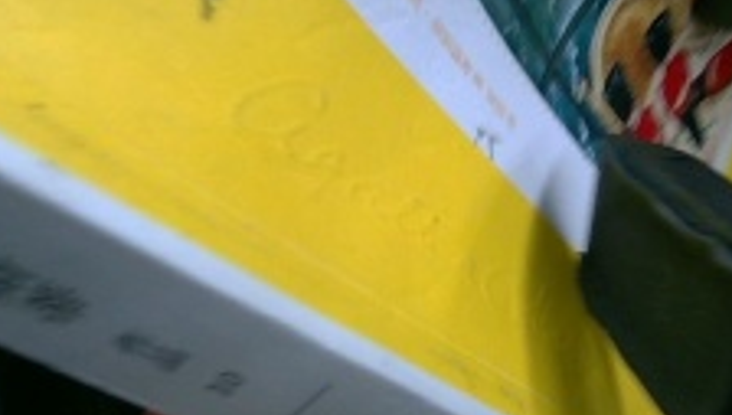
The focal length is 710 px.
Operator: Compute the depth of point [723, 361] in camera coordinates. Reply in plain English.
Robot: Close to 2.8 inches.
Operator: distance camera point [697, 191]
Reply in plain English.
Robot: About 3.1 inches.
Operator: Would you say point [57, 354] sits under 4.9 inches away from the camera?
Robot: yes
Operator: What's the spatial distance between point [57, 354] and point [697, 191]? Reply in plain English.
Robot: About 2.7 inches.
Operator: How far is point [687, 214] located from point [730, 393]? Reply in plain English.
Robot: I get 0.7 inches.
